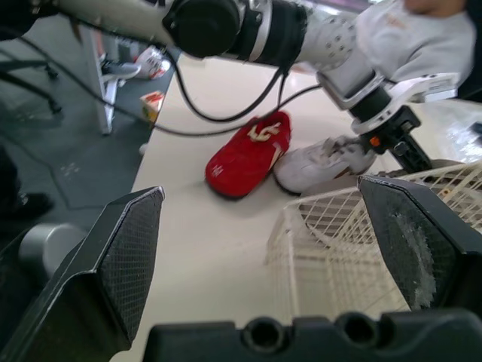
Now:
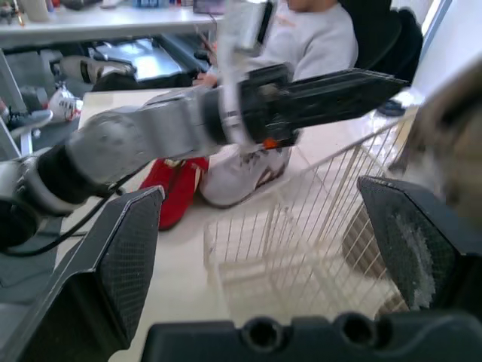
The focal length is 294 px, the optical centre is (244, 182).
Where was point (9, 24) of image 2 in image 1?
out of view
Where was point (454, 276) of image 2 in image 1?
on the gripper
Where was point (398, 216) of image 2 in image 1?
on the gripper
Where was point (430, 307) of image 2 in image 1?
on the gripper
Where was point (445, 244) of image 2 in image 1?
on the gripper
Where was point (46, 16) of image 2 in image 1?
out of view
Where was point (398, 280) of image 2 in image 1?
on the gripper
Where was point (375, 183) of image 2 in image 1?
on the gripper
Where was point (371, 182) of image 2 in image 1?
on the gripper
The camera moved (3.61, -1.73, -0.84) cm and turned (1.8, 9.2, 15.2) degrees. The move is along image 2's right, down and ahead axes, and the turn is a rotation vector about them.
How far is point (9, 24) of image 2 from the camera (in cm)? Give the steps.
Match in image 1: out of view, so can't triangulate
Depth ~ 92.9 cm
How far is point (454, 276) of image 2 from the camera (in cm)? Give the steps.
Match in image 1: it moves with the camera, so can't triangulate
Depth ~ 6.0 cm
